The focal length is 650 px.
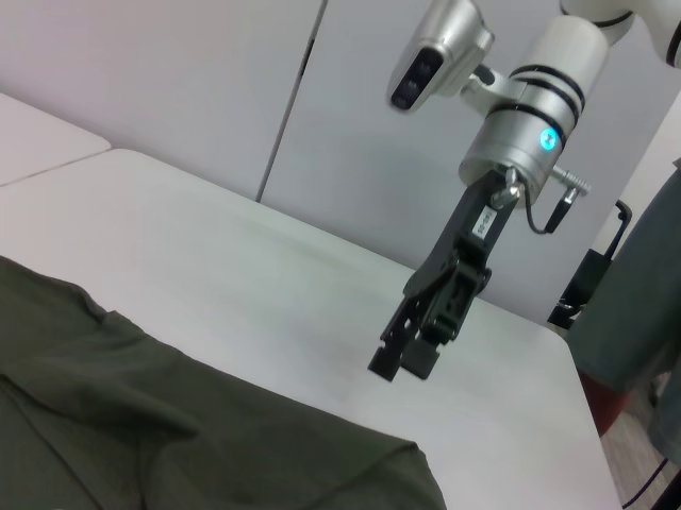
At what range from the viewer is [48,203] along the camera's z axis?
59.8 centimetres

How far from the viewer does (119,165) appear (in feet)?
2.441

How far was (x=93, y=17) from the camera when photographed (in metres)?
0.764

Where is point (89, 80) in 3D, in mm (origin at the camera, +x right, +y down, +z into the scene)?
(-294, -217, 790)

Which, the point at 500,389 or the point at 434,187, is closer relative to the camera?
the point at 500,389

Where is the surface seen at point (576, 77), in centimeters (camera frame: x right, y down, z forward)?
(16.6, -12.5, 44.7)

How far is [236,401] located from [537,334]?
44.1 centimetres

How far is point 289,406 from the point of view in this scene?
43.6cm

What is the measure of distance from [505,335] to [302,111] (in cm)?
34.5

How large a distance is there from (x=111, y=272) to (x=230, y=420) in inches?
7.60

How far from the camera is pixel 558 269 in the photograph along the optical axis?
0.775 m

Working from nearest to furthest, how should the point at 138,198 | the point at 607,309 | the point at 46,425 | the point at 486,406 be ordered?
1. the point at 46,425
2. the point at 486,406
3. the point at 138,198
4. the point at 607,309

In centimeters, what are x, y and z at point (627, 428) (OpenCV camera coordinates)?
(102.9, 59.6, 229.2)

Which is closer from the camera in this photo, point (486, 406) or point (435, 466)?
point (435, 466)

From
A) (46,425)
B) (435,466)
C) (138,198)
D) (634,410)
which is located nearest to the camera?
(46,425)

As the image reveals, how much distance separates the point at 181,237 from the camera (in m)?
0.635

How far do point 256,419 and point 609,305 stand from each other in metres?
0.917

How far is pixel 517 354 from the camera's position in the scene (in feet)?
2.230

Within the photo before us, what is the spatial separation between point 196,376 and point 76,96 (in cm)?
51.4

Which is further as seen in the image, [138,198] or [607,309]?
[607,309]

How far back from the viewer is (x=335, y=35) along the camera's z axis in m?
0.725

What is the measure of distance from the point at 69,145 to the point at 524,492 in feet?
1.947

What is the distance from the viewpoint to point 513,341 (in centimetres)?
70.5
